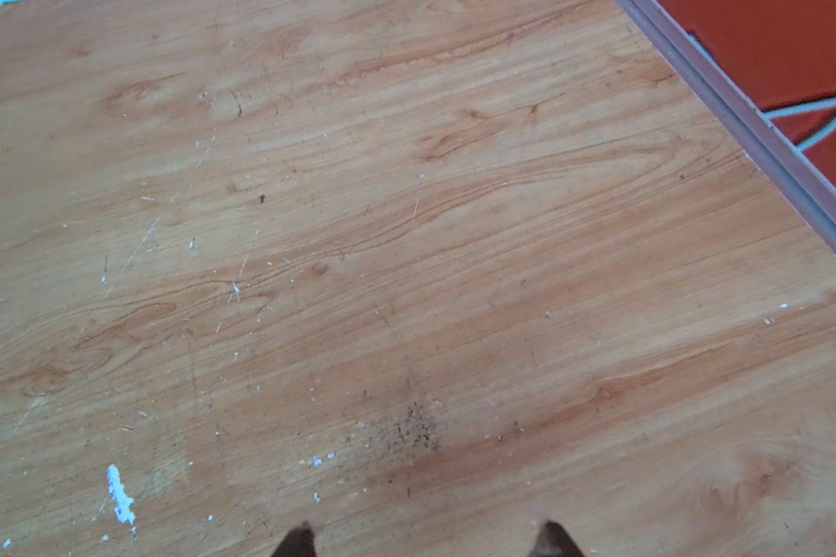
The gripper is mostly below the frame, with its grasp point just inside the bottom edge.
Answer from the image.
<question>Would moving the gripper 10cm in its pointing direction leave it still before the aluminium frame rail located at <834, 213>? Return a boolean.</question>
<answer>true</answer>
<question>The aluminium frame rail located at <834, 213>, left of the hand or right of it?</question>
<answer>right</answer>
